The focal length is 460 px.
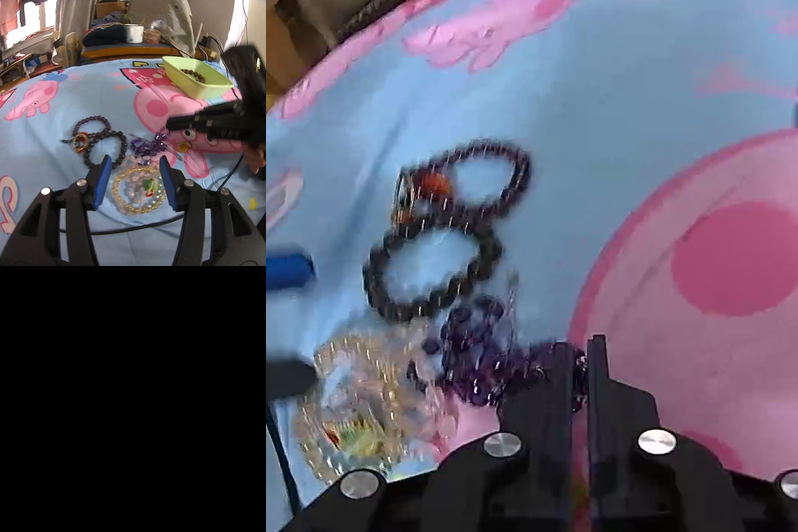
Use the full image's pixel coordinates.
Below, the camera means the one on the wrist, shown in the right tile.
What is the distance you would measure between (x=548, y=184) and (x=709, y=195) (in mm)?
70

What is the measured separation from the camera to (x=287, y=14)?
3.887 ft

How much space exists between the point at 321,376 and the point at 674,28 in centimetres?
27.0

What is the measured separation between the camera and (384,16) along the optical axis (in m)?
1.35

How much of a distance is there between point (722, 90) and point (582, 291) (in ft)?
0.39

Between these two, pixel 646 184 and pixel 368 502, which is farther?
pixel 646 184

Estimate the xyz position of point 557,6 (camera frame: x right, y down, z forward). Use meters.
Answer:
(0.016, -0.201, 0.313)

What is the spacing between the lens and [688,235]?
151mm

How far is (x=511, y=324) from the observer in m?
0.16

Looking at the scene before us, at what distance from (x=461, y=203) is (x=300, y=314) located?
0.11 metres

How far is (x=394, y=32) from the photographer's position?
0.44 meters

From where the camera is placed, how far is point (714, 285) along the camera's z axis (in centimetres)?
13.7

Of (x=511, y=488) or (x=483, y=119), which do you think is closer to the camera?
(x=511, y=488)

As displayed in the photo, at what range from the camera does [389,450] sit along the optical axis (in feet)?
0.49

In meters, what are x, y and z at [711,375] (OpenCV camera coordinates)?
(0.051, 0.032, 0.121)

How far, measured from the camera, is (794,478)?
64mm

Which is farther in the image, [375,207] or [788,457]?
[375,207]

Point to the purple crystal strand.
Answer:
[494,353]
